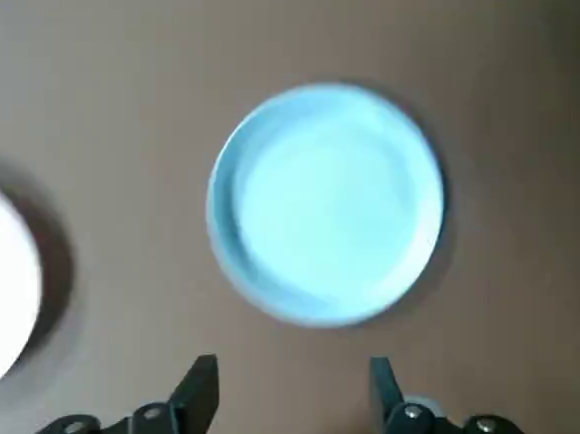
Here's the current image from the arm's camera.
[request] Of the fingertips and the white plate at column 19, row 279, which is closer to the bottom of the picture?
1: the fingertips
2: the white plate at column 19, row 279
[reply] 1
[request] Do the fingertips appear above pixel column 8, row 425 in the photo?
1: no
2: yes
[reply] 2
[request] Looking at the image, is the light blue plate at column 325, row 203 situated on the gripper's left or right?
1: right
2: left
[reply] 1
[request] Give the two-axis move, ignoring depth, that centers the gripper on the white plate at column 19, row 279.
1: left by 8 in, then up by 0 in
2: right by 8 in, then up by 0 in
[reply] 1
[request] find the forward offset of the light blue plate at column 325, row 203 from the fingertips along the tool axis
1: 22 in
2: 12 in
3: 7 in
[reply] 3
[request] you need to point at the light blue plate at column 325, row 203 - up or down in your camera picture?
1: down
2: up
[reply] 2
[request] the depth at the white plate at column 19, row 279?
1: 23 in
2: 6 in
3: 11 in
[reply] 3
